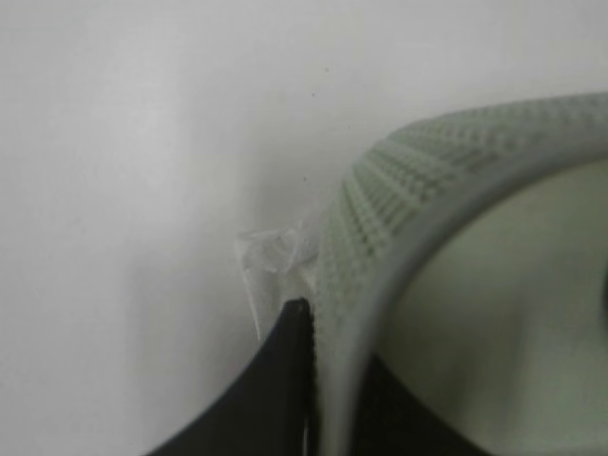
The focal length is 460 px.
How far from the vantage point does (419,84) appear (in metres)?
0.198

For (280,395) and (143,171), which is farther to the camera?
(143,171)

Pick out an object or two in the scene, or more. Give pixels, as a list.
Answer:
- basket wall (418,161)

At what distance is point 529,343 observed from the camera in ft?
0.524

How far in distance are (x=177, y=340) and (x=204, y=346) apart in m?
0.012

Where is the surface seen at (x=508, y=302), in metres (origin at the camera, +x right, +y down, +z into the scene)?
(0.067, 0.029, 0.156)

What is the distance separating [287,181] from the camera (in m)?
0.197

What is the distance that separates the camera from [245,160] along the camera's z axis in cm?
19.3

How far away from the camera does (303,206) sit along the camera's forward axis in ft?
0.651

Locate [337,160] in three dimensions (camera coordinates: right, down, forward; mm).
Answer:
(13, -23, 198)

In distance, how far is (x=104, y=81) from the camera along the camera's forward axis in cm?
18.1

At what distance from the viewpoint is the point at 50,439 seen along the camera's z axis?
7.87 inches

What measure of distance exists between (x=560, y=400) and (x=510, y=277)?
0.051 meters

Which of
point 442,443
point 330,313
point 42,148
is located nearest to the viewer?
point 442,443

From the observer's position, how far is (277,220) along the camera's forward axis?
198 millimetres

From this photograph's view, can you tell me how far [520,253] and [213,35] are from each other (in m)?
0.138

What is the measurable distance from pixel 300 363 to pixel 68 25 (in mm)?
158

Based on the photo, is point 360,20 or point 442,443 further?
point 360,20
